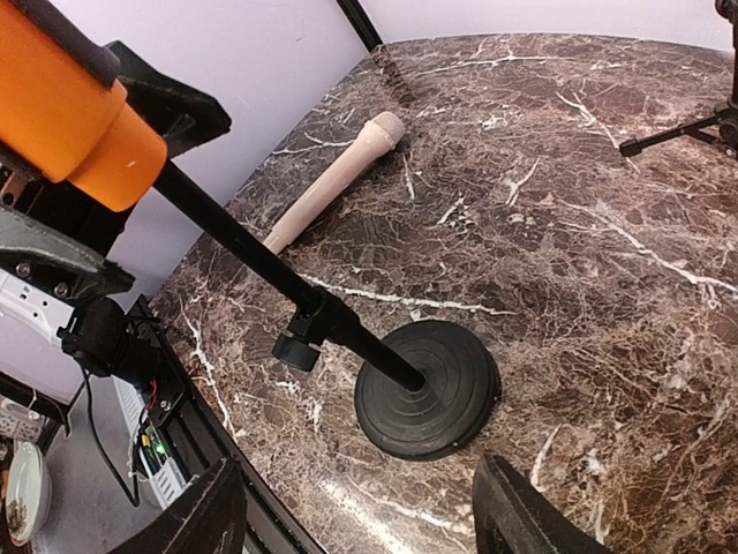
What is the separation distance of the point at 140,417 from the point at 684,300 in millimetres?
586

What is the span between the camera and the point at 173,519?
2.39 inches

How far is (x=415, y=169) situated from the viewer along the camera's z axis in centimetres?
45.3

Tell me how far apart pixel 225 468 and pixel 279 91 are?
2.482 ft

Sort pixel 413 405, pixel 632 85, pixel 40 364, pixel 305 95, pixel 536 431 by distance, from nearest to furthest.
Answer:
pixel 536 431 → pixel 413 405 → pixel 632 85 → pixel 40 364 → pixel 305 95

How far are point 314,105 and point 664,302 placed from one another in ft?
2.39

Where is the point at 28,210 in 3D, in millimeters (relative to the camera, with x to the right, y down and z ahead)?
(-150, -31, 135)

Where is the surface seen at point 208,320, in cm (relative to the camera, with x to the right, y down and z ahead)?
(-20.0, 5.6, 50.0)

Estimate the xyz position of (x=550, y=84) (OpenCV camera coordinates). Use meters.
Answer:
(0.243, -0.244, 0.419)

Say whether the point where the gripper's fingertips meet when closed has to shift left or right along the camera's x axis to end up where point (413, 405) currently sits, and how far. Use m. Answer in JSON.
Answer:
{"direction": "right", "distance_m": 0.040}

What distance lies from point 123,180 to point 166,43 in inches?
24.97

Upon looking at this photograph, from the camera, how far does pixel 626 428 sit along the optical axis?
0.21 m

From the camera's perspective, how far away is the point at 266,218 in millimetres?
562

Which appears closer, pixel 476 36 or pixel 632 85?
pixel 632 85

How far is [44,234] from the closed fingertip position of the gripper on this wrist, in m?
0.12

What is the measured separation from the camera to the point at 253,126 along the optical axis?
696mm

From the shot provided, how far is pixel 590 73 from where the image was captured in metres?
0.40

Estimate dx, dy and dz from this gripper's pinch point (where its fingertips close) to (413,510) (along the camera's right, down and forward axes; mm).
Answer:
(39, 115, 155)

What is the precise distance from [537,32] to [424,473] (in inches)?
25.88

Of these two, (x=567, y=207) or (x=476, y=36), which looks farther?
(x=476, y=36)

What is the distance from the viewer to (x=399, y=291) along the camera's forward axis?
36.8cm

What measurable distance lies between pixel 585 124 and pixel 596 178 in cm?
8.6

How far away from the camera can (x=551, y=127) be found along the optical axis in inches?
14.97

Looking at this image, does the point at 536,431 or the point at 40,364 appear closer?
the point at 536,431

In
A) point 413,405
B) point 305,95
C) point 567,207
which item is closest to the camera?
point 413,405

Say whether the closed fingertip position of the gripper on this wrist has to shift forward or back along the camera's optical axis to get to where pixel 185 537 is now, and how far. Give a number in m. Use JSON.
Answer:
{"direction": "back", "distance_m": 0.036}

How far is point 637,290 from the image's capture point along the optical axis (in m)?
0.25
